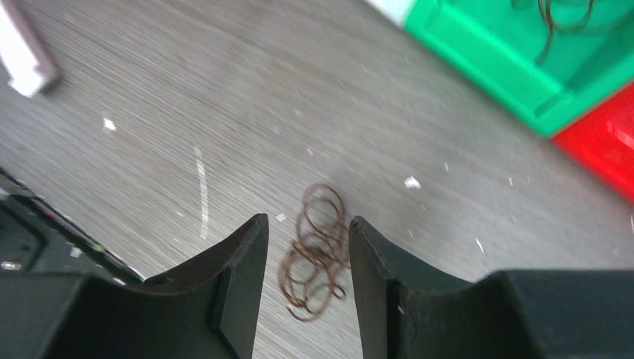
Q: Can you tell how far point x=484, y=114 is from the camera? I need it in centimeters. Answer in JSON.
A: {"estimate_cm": 23.6}
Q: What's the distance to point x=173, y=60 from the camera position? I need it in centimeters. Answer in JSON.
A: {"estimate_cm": 29.2}
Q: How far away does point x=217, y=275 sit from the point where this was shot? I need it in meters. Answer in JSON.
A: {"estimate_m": 0.079}
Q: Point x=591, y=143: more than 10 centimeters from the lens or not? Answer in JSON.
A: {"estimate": true}
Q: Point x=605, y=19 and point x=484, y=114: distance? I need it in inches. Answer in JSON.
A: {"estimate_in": 3.8}
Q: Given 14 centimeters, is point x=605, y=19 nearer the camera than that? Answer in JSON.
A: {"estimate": false}
